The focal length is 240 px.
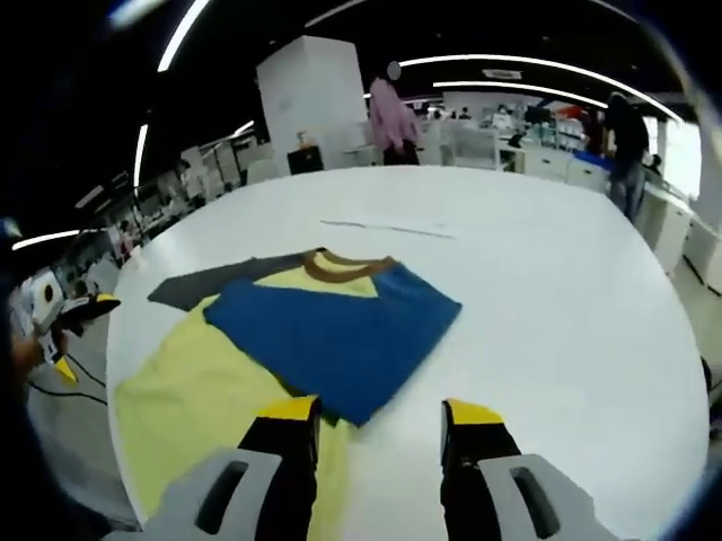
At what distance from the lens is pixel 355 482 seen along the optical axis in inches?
4.61

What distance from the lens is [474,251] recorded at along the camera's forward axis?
1.008 ft

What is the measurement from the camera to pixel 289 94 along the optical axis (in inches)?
82.19

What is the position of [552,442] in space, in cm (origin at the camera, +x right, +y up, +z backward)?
(12.5, -10.6, -10.7)

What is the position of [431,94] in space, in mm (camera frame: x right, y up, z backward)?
(1312, 4502, -3995)

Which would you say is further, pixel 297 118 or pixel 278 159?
pixel 278 159

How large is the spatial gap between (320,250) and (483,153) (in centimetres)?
202.9

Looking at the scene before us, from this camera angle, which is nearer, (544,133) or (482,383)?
(482,383)

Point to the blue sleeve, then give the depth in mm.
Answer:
(334,328), 227 mm

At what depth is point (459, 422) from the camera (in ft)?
0.258

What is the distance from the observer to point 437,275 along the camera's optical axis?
277mm

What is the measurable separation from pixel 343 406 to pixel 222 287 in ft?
1.002

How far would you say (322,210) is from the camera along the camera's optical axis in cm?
55.8

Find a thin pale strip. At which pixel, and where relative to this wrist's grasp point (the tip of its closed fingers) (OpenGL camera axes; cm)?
(389, 227), offset (1.6, 16.6, -28.0)

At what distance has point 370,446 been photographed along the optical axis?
0.453 ft

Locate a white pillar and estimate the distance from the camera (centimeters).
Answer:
[311,102], 206.9 centimeters

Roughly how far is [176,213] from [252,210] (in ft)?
15.609

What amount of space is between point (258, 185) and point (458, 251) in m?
1.519

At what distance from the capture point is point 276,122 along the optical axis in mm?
2413

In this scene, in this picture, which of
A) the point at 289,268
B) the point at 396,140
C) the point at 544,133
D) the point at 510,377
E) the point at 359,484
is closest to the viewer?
the point at 359,484
